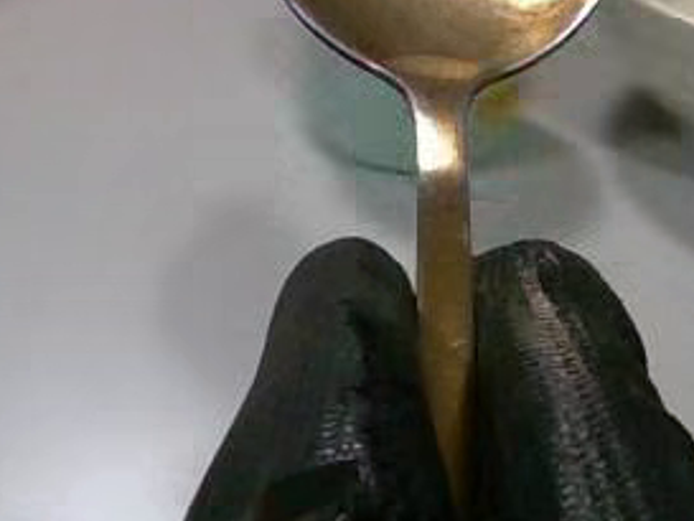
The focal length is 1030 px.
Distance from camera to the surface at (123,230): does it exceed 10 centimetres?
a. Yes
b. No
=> a
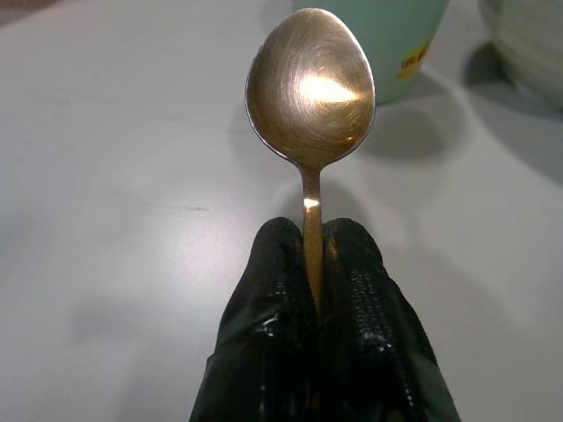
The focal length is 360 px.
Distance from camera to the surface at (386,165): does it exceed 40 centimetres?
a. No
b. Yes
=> a
